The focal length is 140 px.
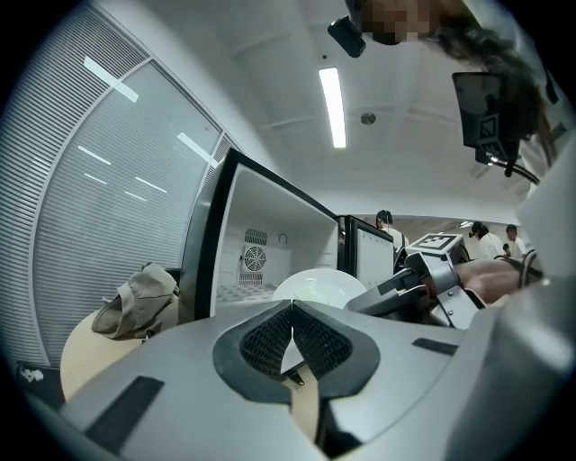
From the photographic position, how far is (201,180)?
1170 millimetres

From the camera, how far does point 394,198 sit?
2.437 meters

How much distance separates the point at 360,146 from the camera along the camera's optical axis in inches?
99.95

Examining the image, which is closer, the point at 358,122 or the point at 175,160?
the point at 175,160

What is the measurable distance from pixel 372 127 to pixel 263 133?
6.932ft

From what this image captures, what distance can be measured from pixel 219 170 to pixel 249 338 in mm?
236

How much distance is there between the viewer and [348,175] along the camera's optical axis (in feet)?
9.526

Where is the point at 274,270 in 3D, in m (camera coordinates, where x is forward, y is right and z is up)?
(0.503, -0.058, -0.150)

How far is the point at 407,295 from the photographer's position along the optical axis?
0.113m

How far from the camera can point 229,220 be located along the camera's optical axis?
0.396 m

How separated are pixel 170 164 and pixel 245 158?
3.979 ft

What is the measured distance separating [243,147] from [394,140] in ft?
9.843

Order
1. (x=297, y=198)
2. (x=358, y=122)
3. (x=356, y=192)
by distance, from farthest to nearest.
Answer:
(x=356, y=192)
(x=358, y=122)
(x=297, y=198)

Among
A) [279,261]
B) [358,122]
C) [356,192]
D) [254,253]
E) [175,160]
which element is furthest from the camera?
[356,192]

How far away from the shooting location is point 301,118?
6.877ft

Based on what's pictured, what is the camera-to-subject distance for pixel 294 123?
2.228 meters

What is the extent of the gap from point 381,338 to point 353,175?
3.440 meters

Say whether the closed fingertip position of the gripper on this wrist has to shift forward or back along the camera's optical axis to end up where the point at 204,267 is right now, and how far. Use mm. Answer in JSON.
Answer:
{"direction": "forward", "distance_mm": 52}

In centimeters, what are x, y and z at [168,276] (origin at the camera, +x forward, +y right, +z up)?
(43.0, -48.9, -18.6)

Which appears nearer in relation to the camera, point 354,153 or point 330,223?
point 330,223

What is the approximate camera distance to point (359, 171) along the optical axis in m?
2.816

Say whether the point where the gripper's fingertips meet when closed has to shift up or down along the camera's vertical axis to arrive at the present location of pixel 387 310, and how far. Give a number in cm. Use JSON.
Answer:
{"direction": "down", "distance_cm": 3.6}

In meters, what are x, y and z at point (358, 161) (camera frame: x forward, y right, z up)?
(2.855, 1.670, 1.677)

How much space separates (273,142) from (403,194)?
2973 millimetres

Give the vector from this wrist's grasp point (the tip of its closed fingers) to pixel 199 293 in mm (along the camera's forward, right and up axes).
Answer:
(42, -127, -30)

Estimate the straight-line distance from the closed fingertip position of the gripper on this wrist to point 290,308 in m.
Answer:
0.016

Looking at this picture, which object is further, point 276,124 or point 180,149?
point 276,124
